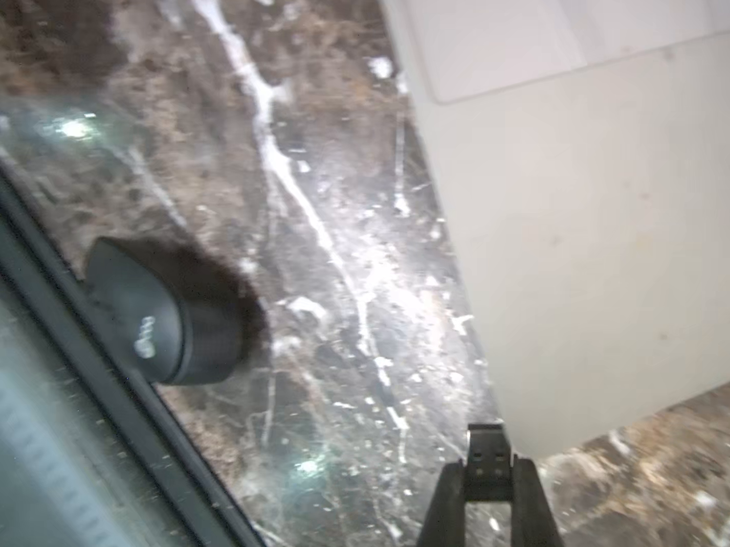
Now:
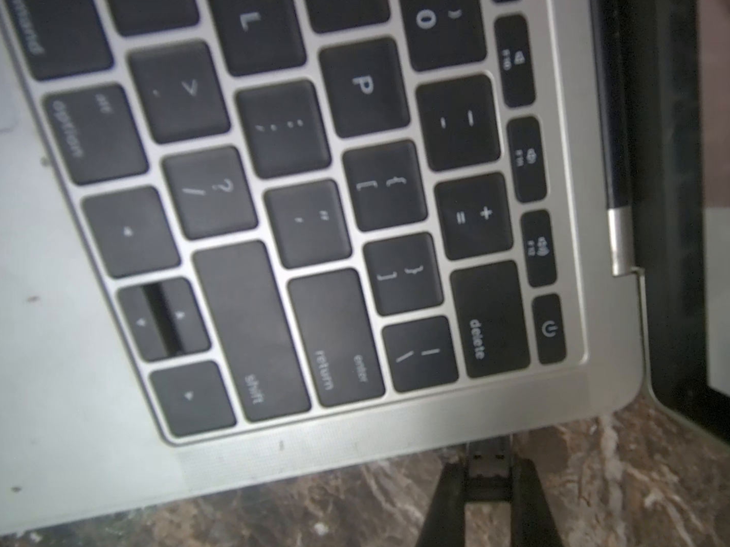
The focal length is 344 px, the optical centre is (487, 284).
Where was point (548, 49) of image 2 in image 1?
out of view
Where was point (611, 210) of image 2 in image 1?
out of view
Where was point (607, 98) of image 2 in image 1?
out of view
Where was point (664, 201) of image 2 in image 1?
out of view
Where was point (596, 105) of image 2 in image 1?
out of view
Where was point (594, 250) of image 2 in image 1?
out of view
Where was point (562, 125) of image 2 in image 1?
out of view
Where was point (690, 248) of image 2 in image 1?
out of view
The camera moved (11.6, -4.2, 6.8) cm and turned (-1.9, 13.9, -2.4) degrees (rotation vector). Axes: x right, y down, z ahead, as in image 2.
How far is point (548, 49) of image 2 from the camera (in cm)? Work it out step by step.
Match in image 1: out of view, so can't triangulate
Depth ≈ 7.3 cm
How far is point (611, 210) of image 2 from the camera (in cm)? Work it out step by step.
Match in image 1: out of view, so can't triangulate
Depth ≈ 8.1 cm
